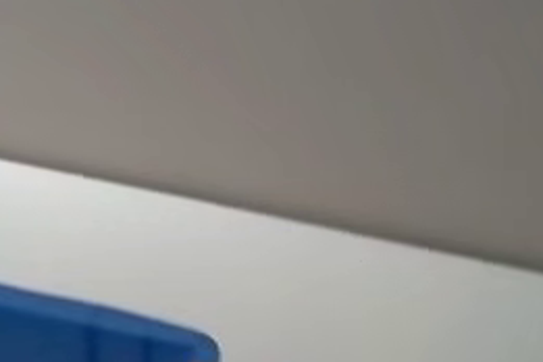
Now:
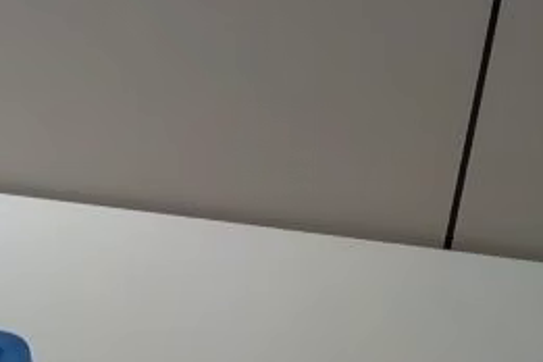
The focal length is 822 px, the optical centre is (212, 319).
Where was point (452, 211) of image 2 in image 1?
out of view
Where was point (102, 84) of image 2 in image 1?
[272, 97]
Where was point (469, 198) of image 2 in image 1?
out of view
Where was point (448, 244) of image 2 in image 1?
out of view
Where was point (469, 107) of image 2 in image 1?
out of view
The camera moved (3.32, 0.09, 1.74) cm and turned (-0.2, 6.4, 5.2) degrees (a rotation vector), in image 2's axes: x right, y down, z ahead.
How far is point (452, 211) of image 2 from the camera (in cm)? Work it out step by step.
In image 1: out of view, so can't triangulate
Estimated depth ≈ 49.5 cm
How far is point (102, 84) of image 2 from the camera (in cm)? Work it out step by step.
In image 1: (272, 97)
Lens distortion: small
Without the rotation = (272, 97) rotated by (0.2, -6.4, -5.2) degrees = (160, 94)
Shift in x = 160 - 102 = 58 px
Pixels from centre = 160 - 212 = -52 px
Depth = (focal length * move right - pixels from centre * move ahead) / shift = (822 * 3.32 - (-52) * 1.74) / 58 = (2729.04 - (-90.48)) / 58 = 2819.52 / 58 = 48.6 cm
